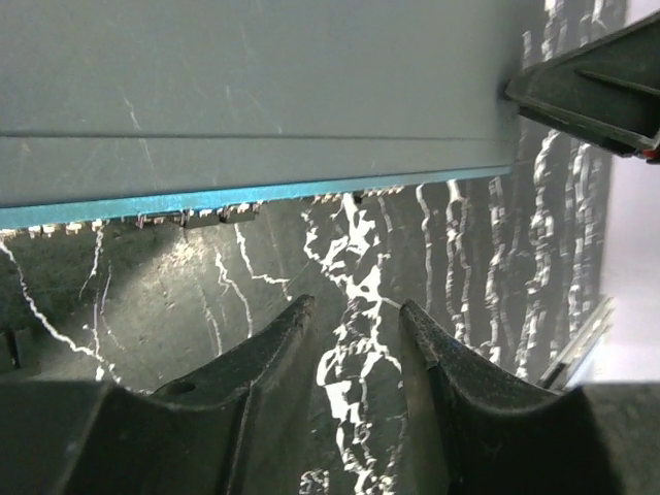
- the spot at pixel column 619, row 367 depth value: 68.9 centimeters
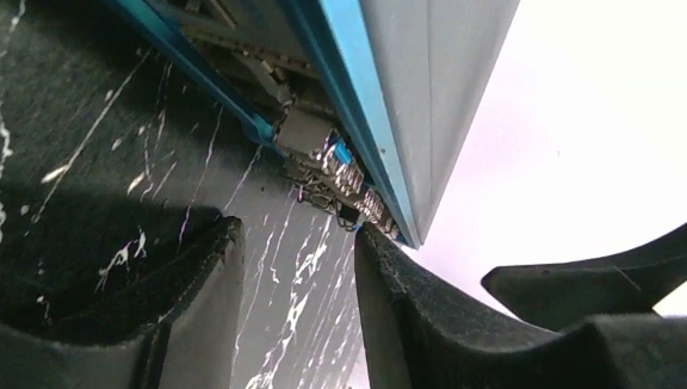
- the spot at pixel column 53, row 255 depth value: 8.4 centimeters
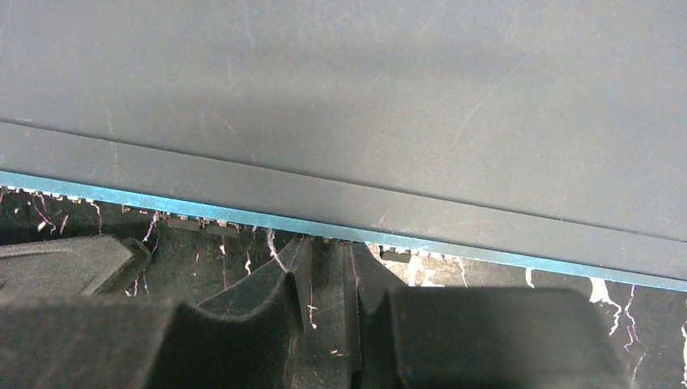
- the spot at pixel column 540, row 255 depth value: 13.2 centimeters
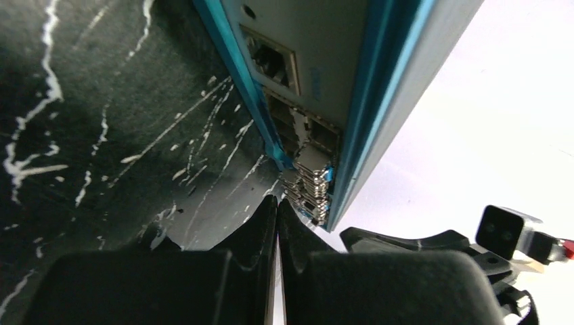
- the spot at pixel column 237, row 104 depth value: 9.5 centimeters
